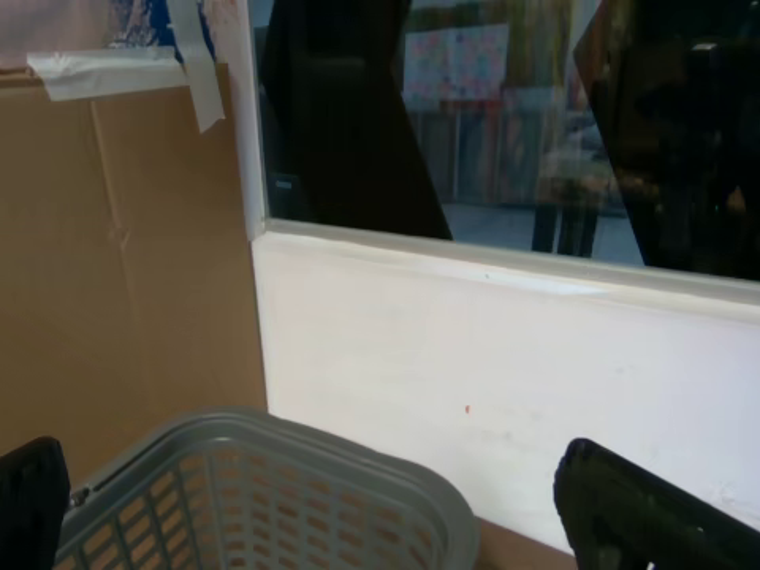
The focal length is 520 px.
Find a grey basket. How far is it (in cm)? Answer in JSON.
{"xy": [243, 491], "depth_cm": 51.8}
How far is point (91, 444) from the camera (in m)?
0.615
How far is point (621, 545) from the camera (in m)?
0.078
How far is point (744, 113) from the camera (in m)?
0.461
